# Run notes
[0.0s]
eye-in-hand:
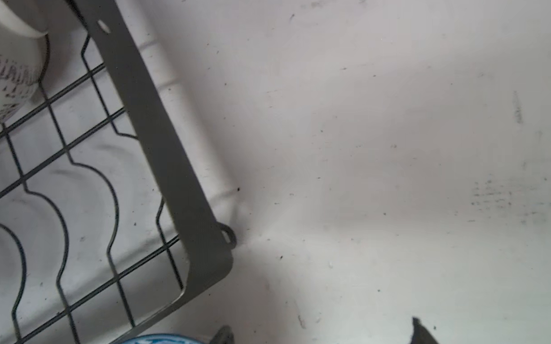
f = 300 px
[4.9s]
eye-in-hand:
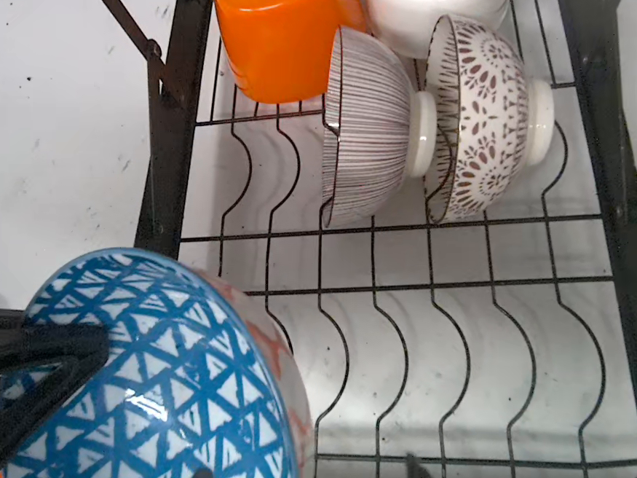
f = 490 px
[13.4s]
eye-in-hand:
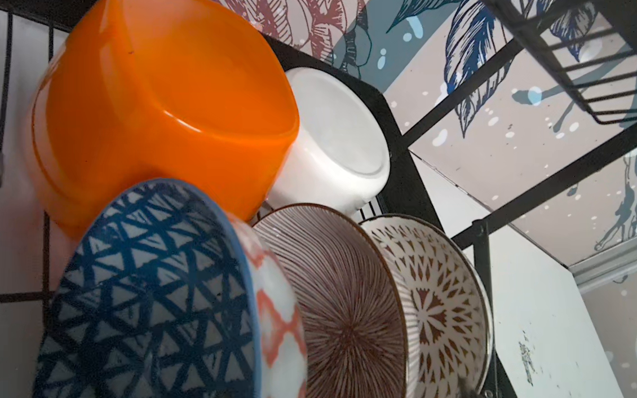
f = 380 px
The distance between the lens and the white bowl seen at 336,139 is 25.0 centimeters.
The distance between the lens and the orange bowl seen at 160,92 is 14.4 centimeters.
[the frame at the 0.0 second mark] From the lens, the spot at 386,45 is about 20.5 centimeters away.
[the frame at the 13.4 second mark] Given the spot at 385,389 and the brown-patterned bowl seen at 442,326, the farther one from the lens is the brown-patterned bowl seen at 442,326.
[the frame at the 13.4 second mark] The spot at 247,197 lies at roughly 18.3 centimeters from the camera.
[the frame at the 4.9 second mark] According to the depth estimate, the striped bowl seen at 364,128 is 25.4 centimeters from the camera.
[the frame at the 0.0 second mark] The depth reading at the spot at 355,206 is 19.5 centimeters.
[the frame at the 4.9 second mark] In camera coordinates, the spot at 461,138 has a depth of 24.0 centimeters.
